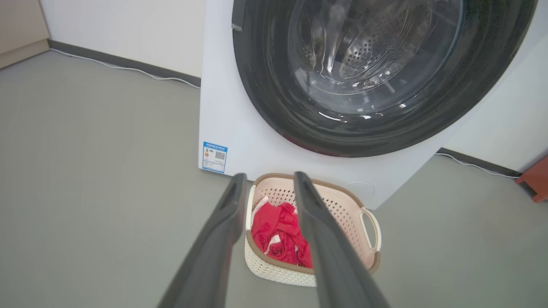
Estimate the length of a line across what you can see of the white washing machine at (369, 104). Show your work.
Real span: about 63.2 cm
Edges: (200, 104), (476, 104)
Apparent span = 476 - 200 = 276 px
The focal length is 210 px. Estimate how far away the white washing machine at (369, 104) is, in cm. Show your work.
Distance = focal length * real span / apparent span = 210 * 63.2 / 276 = 48.1 cm
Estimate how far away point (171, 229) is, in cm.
53.7
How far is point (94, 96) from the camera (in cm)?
78.5
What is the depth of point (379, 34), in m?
0.427
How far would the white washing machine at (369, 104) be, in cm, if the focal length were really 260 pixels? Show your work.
Distance = focal length * real span / apparent span = 260 * 63.2 / 276 = 59.5 cm
